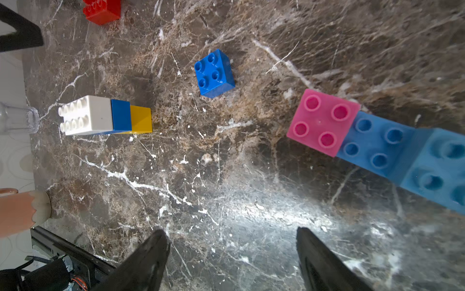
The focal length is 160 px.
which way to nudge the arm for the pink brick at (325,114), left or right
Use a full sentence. Relative to the gripper, the pink brick at (325,114) is on the right.
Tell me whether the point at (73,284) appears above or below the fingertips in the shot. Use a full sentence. In the shot, the point at (73,284) is below the fingertips.
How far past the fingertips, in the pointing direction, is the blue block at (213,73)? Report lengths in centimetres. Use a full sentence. The gripper's remaining advance to be level with the blue block at (213,73) is 10 centimetres.
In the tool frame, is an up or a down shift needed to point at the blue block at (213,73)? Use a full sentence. To aim directly at the blue block at (213,73), the end effector must shift, in its own frame, up.
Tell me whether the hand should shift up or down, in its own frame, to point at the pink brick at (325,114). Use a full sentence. To aim directly at the pink brick at (325,114), the end effector must shift, in its own frame, up.
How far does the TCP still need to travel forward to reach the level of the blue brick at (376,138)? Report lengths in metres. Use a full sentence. The approach depth from the fingertips to the blue brick at (376,138) is about 0.03 metres.
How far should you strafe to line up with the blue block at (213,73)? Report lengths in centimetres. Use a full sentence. I need to move sideways to line up with the blue block at (213,73), and the move is 2 centimetres to the left.
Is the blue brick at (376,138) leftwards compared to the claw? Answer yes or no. No.
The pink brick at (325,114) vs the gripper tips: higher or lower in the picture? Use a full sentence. The pink brick at (325,114) is higher in the picture.
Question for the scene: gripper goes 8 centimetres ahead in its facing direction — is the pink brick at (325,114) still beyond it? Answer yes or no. No.
